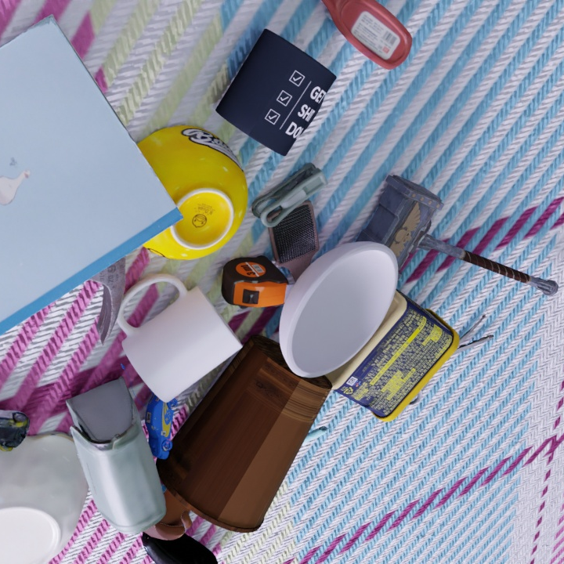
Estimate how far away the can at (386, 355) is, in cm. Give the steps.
Edge pixels: (433, 312), (357, 403)
Real span across the line of sight ~ 13.4 cm
Apparent span = sqrt((433 - 357)**2 + (403 - 312)**2) = 119 px
Focal length ~ 720 px
Distance from the camera = focal length * real span / apparent span = 720 * 13.4 / 119 = 81.1 cm
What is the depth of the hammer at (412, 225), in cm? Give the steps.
Edge pixels: (382, 190), (553, 294)
Real span across the line of sight ~ 22.8 cm
Apparent span = sqrt((553 - 382)**2 + (294 - 190)**2) = 200 px
Distance from the camera = focal length * real span / apparent span = 720 * 22.8 / 200 = 82.1 cm
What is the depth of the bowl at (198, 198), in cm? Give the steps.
Edge pixels: (192, 126), (192, 259)
Real span across the line of sight ~ 11.6 cm
Apparent span = 259 - 126 = 133 px
Distance from the camera = focal length * real span / apparent span = 720 * 11.6 / 133 = 62.8 cm
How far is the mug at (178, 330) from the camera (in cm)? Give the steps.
Edge pixels: (135, 283), (204, 376)
Real span across the line of sight ~ 11.1 cm
Apparent span = sqrt((204 - 135)**2 + (376 - 283)**2) = 116 px
Distance from the camera = focal length * real span / apparent span = 720 * 11.1 / 116 = 68.9 cm
